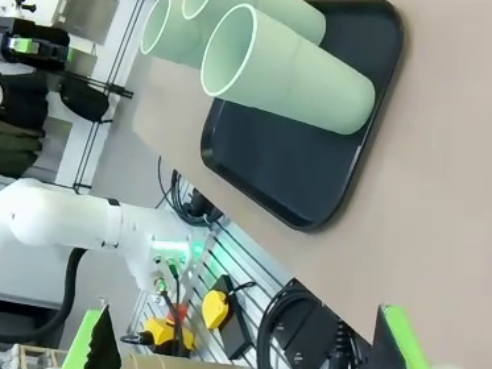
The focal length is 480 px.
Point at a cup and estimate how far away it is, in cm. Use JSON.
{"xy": [259, 65], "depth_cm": 37.9}
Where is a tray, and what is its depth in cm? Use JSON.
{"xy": [290, 166], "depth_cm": 55.4}
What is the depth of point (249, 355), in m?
0.775
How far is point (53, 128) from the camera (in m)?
4.149
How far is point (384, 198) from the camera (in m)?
0.429
